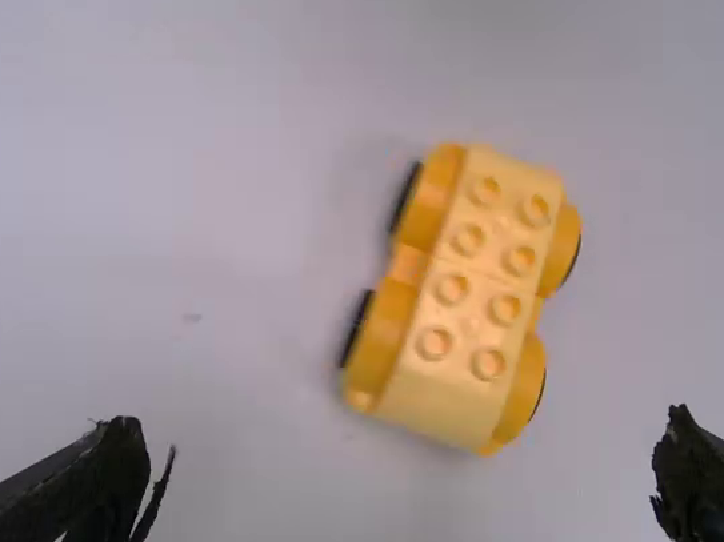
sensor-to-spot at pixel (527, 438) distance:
17 cm.
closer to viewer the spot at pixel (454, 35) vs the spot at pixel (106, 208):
The spot at pixel (106, 208).
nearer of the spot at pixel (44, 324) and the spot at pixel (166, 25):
The spot at pixel (44, 324).
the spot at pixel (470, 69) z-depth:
20 cm.
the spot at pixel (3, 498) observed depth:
7 cm.
